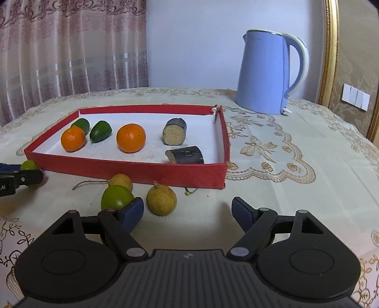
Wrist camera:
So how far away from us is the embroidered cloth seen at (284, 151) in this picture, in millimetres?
266 millimetres, roughly.
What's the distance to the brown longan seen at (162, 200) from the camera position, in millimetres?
The depth is 154 millimetres.
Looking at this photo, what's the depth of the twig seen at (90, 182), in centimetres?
19.5 centimetres from the camera.
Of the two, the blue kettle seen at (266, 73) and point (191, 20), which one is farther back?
Point (191, 20) is the more distant one.
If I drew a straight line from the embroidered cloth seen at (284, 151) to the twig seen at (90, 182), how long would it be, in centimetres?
The distance is about 29.5 centimetres.
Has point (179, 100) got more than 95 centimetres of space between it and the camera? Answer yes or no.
No
